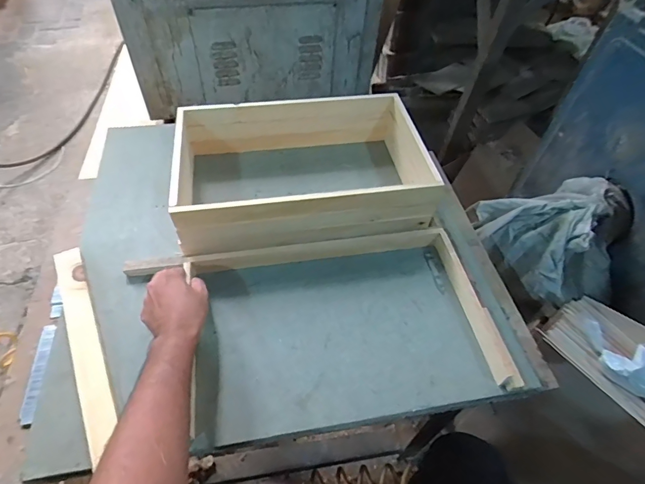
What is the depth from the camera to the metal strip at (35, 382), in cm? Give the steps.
Edges: (50, 324), (24, 427)
Actual size parallel to the image plane ≈ 13.2 cm
Size in the image = sqrt((50 - 24)^2 + (427 - 324)^2) = 106 px
Focal length ≈ 390 px
Depth = focal length * actual size / size in the image = 390 * 13.2 / 106 = 48.6 cm
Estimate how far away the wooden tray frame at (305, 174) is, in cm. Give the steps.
Edges: (168, 210), (444, 181)
Actual size parallel to the image plane ≈ 45.6 cm
Size in the image = sqrt((444 - 168)^2 + (210 - 181)^2) = 278 px
Depth = focal length * actual size / size in the image = 390 * 45.6 / 278 = 64.0 cm
